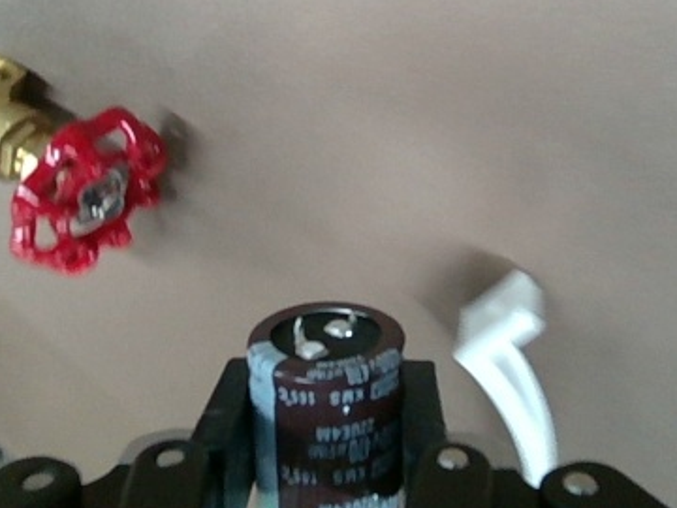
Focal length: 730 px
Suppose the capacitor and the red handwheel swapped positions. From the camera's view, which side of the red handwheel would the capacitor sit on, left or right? left
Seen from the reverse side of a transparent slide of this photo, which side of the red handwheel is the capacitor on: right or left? left
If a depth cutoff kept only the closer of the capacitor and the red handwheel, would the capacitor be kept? yes
